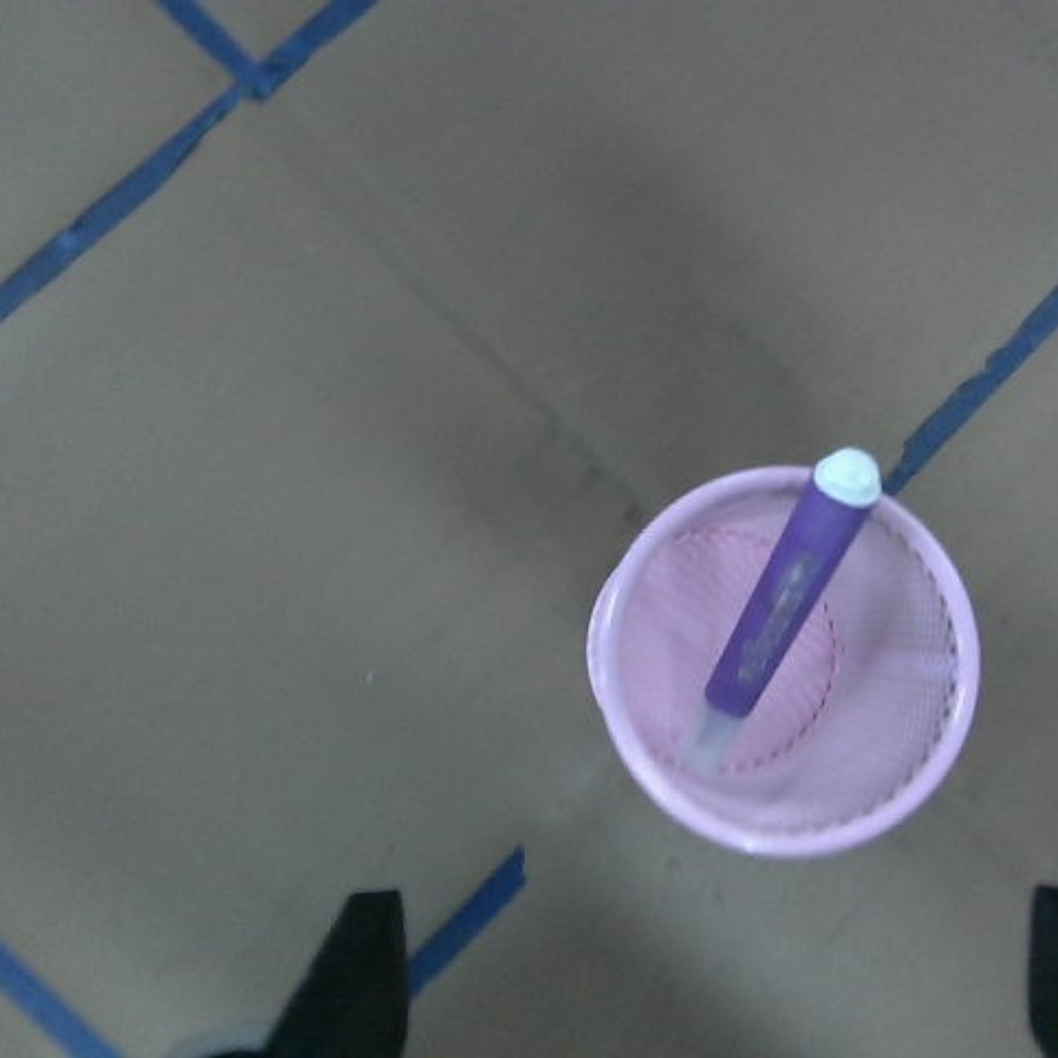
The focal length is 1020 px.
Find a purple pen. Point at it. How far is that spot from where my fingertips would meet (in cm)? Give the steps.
Where the fingertips would meet: pixel (721, 899), depth: about 16.0 cm
Purple pen: pixel (840, 494), depth: about 22.1 cm
Forward = object depth - fingertip depth = 22.1 - 16.0 = 6.1 cm
Right of the fingertips: about 3.0 cm
Down from the fingertips: about -6.6 cm
Total distance = sqrt(forward^2 + right^2 + down^2) = sqrt(6.1^2 + 3.0^2 + (-6.6)^2) = 9.5 cm
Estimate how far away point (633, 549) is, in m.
0.23
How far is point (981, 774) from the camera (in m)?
0.34
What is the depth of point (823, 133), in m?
0.35
